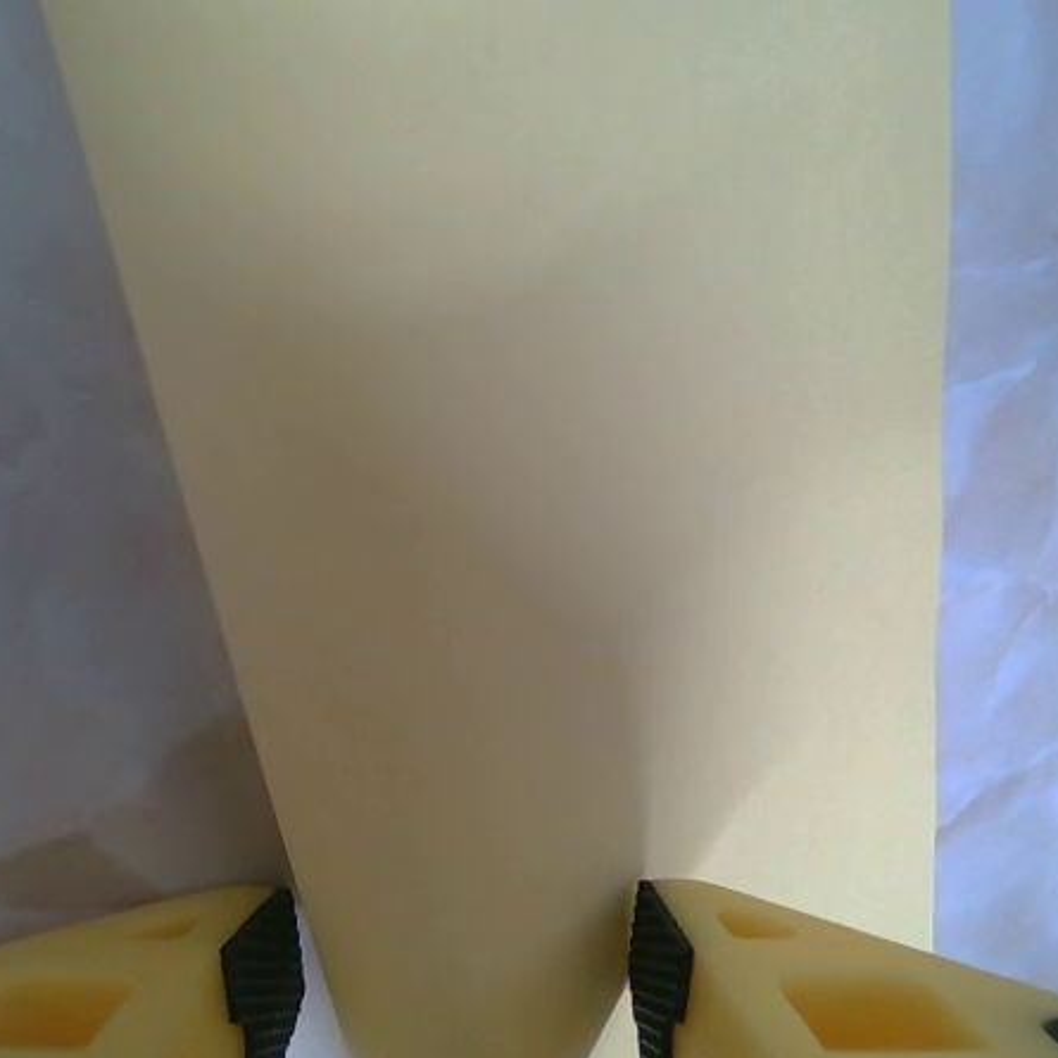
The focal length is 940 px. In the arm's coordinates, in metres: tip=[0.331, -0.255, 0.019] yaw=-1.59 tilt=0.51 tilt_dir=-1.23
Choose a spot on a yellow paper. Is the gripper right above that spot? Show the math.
Yellow paper: at (538, 307)
Going straight down, the gripper lands at: (440, 899)
Gap right in the image ≈ 0.009 m
Gap up in the image ≈ 0.059 m
Image right, in the arm's axes = (cos(yaw), sin(yaw)) = (cos(-1.59), sin(-1.59)) = (-0.019, -1.000)
Image up, in the arm's axes = (-sin(yaw), cos(yaw)) = (1.000, -0.019)
Move = gap right × image right + gap up × image up = 0.009 × (-0.019, -1.000) + 0.059 × (1.000, -0.019) = (0.059, -0.010) m
Goal = tip + move = (0.331, -0.255) + (0.059, -0.010) = (0.390, -0.265) m
Length of the move = √(0.059² + (-0.010)²) = 0.060 m
Lined up (within 0.02 m)? 0.060 ≥ 0.02, so no
